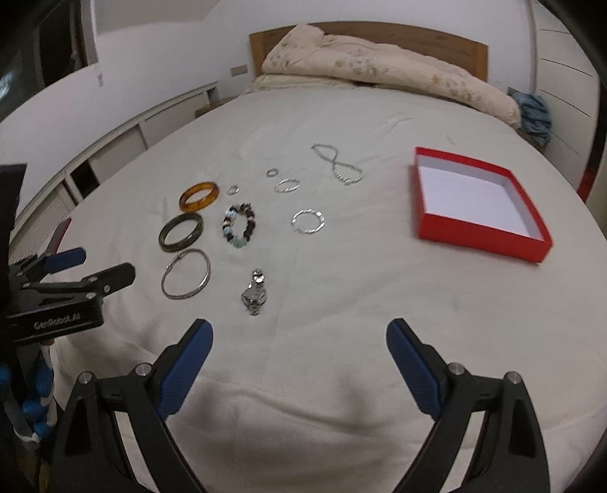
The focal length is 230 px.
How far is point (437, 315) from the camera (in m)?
0.183
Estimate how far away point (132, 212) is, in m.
0.374
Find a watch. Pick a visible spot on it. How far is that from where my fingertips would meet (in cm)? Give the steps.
Where the fingertips would meet: pixel (302, 320), depth ≈ 12.9 cm
Watch: pixel (253, 292), depth ≈ 22.4 cm
Ahead = object depth - fingertip depth = 22.4 - 12.9 = 9.5 cm
Right of the fingertips ≈ -4.7 cm
Down from the fingertips ≈ -0.1 cm
Straight-line distance = sqrt(ahead^2 + right^2 + down^2) = sqrt(9.5^2 + (-4.7)^2 + (-0.1)^2) = 10.6 cm
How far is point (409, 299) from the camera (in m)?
0.200
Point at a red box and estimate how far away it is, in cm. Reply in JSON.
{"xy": [482, 239], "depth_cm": 21.1}
